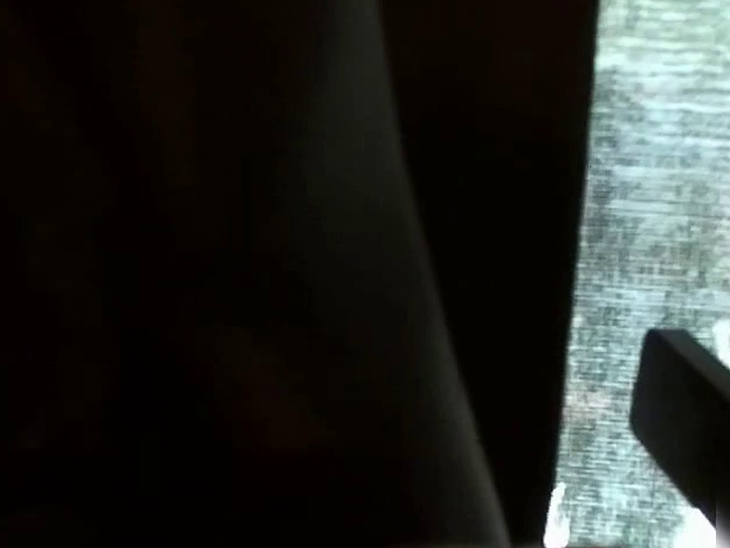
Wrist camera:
(1) Pixel column 656, row 120 from pixel column 649, row 107, distance? Give it in centimetres.
Solution: 0.5 centimetres
(2) Distance between pixel column 647, row 130 and pixel column 629, row 31 please
Give it in centimetres.
Solution: 3.4 centimetres
(3) I'd like to know the distance between pixel column 619, row 18 and pixel column 629, row 67. Give it in centimetres.
Solution: 1.7 centimetres
(4) Depth reading at pixel column 629, row 31? Give it in centimetres.
Solution: 30.3 centimetres
(5) pixel column 619, row 18 further than 40 centimetres from cam
Write 1 for yes and 0 for no.
Solution: 0
(6) What distance separates pixel column 647, row 130 from the camera? Give it in centimetres.
Solution: 30.7 centimetres
